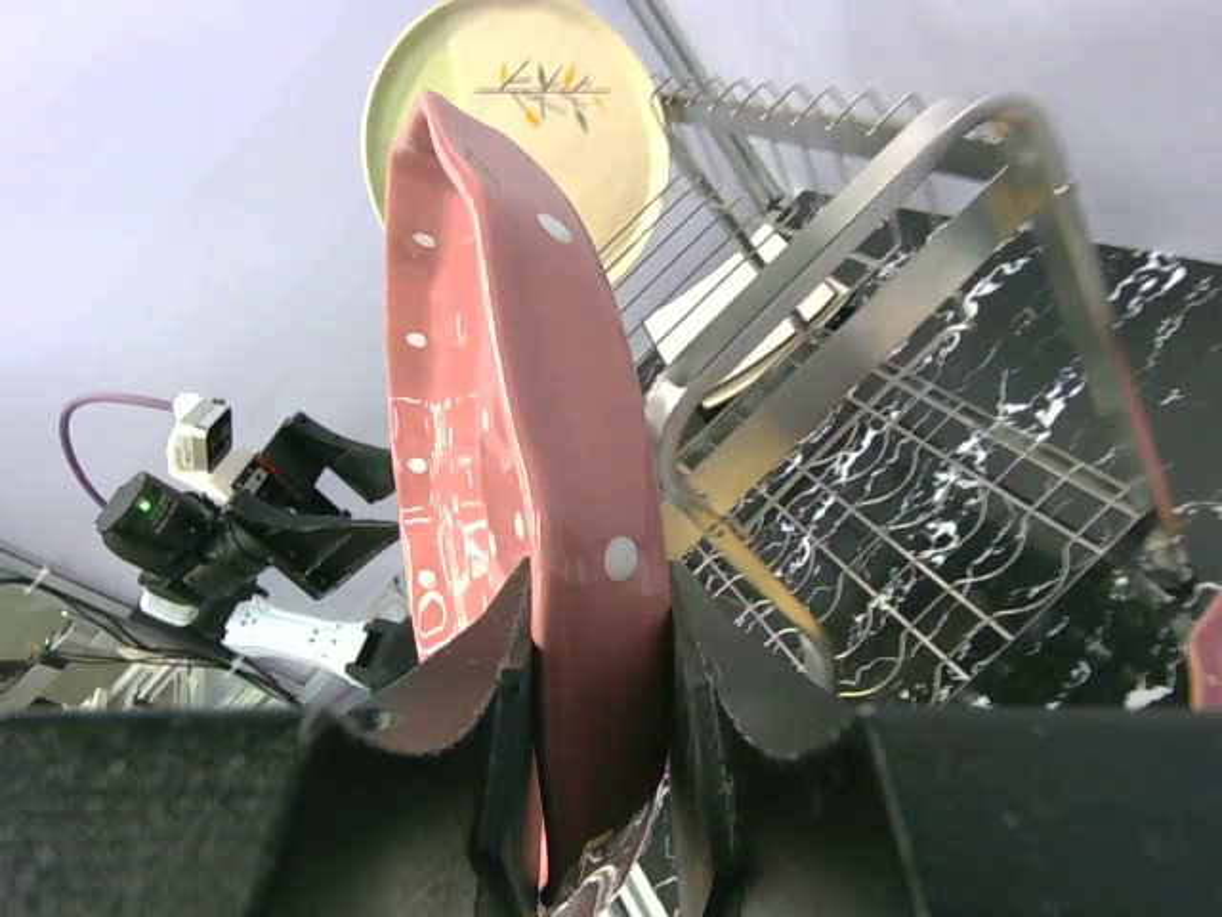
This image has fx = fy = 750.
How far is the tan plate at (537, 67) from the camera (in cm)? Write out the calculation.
Physical size ≈ 20.3 cm
Edges: (373, 84), (667, 159)
Apparent size = √((667 - 373)² + (159 - 84)²) = 303 px
Distance = focal length · physical size / apparent size = 750 · 20.3 / 303 = 50.2 cm
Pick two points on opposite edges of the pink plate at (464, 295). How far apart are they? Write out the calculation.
Physical size ≈ 12.2 cm
Edges: (482, 125), (571, 863)
Apparent size = √((571 - 482)² + (863 - 125)²) = 743 px
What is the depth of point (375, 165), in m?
0.490
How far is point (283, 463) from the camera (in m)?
0.604
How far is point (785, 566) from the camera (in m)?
0.713
